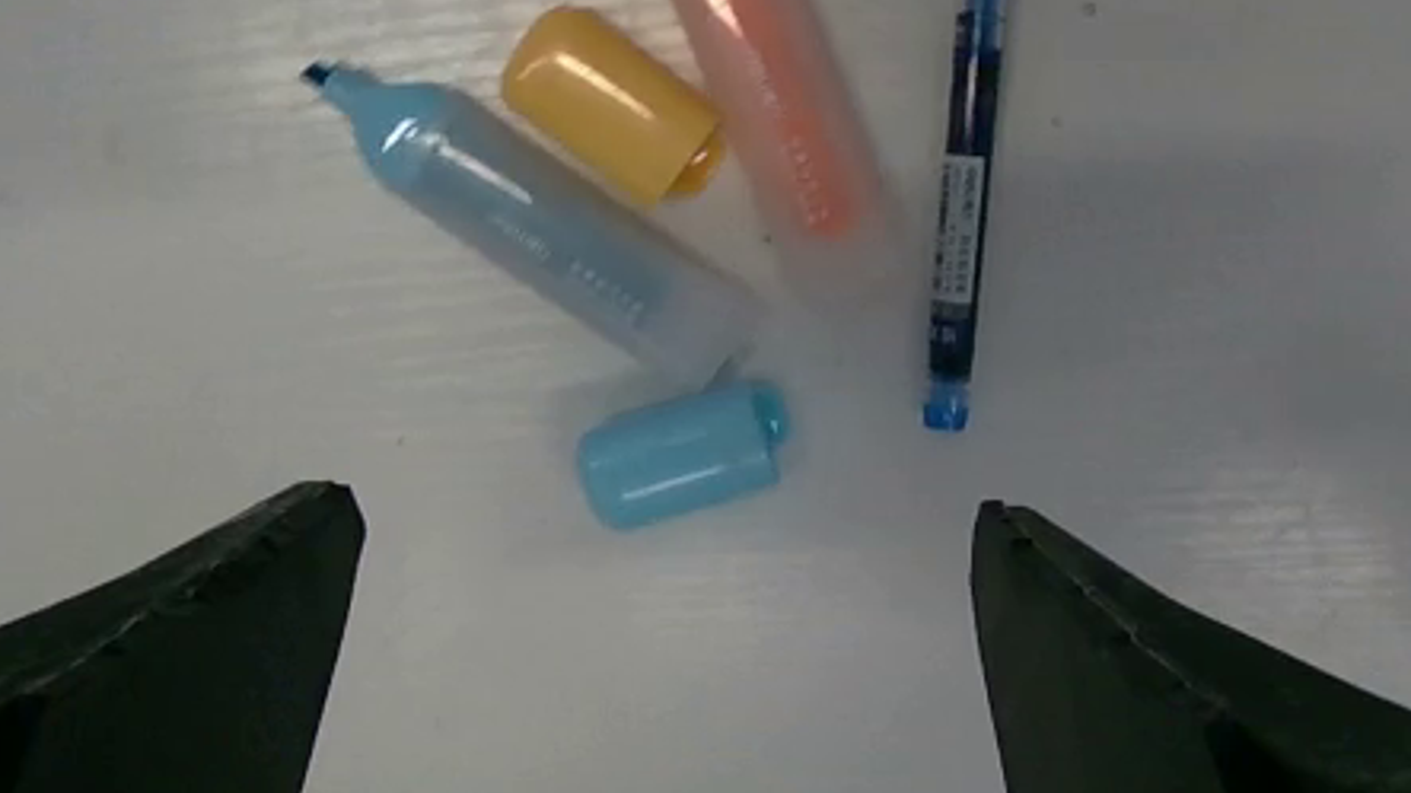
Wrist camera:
Query: How wide is the light-blue marker at (498, 192) where the fingers would close on it? In centimetres, please.
Result: About 2.5 centimeters
Query: Jaw opening for the light-blue cap at (660, 463)? In centimetres, please.
Result: About 2.2 centimeters
Query: Give the 3D distance separating the light-blue marker at (498, 192) and the light-blue cap at (660, 463). In centimetres, please.
Result: About 6.4 centimeters
Query: Measure the light-blue marker at (498, 192) for me, longest side. In centimetres, please.
Result: About 10.4 centimeters
Query: The light-blue cap at (660, 463) length? In centimetres, please.
Result: About 4.6 centimeters
Query: what depth is the light-blue cap at (660, 463) at
In centimetres, please.
Result: About 25.8 centimeters
